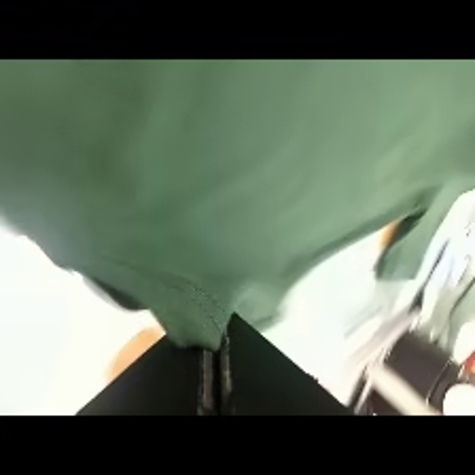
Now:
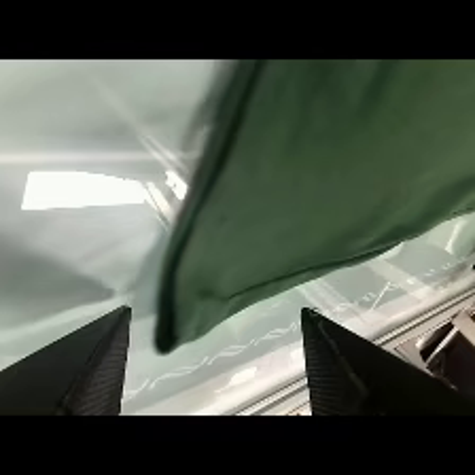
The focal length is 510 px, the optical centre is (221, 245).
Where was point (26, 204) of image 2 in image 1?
out of view
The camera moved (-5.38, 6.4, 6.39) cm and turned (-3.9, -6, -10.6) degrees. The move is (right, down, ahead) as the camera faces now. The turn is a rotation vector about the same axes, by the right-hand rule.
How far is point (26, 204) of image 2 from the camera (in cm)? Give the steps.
Match in image 1: out of view, so can't triangulate
Estimated depth ≈ 12.5 cm
